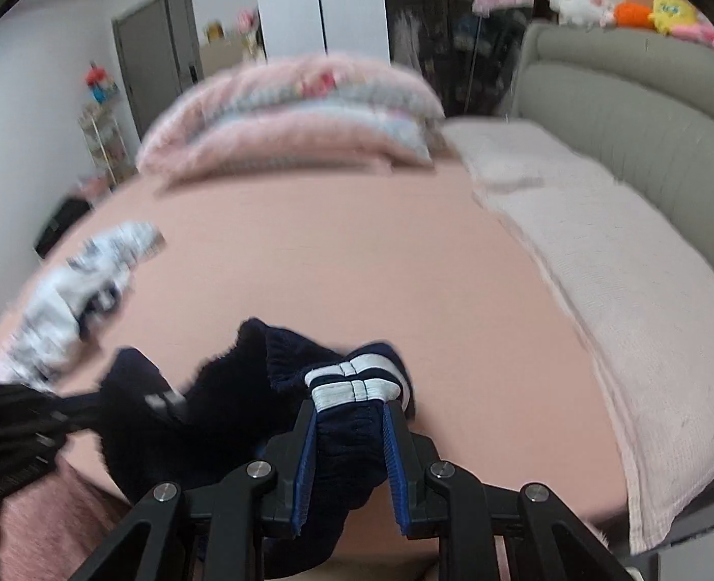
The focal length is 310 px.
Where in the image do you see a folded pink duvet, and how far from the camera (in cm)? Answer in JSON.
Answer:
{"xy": [293, 121], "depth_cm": 74.6}

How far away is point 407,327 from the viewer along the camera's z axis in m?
0.385

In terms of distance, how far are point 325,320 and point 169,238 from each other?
0.502 metres

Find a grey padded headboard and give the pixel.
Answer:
(660, 106)

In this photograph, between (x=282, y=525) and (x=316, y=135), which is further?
(x=316, y=135)

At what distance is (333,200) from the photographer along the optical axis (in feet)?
2.217

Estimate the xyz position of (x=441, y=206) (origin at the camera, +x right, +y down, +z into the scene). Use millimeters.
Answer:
(173, -175, 621)

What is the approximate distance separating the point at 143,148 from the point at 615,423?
1322 mm

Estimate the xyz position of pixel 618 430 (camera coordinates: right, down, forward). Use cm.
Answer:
(29.7, 14.5, 23.8)

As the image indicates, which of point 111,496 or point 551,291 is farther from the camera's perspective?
point 551,291

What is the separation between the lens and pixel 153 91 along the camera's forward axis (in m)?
2.057

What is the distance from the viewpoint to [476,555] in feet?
0.146

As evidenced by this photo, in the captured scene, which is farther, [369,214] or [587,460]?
[369,214]

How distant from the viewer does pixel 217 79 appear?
74.2 cm

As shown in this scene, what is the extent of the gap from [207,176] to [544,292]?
1017 mm

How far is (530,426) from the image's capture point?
269 millimetres

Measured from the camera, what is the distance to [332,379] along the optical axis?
13.3 cm

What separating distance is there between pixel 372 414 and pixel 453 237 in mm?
464

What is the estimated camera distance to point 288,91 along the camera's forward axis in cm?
74.2
